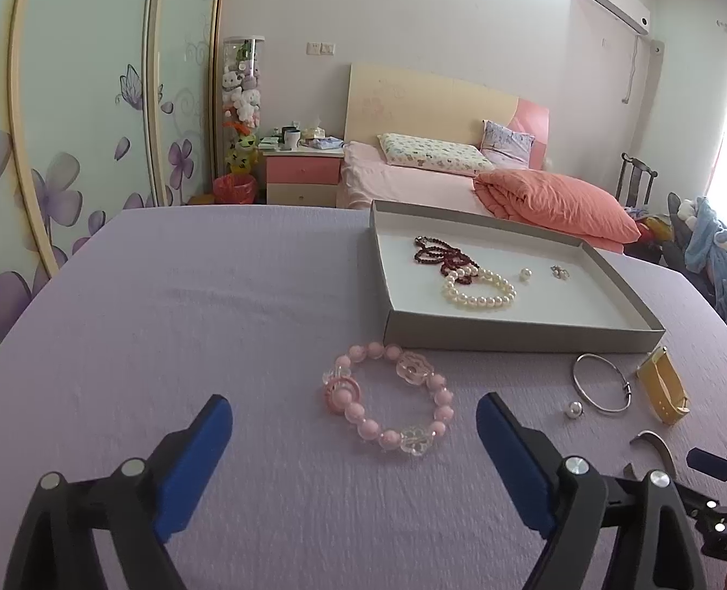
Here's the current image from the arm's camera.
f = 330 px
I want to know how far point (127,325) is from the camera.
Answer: ~22.2 centimeters
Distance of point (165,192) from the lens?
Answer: ~131.4 centimeters
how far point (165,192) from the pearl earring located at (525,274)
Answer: ~154.5 centimeters
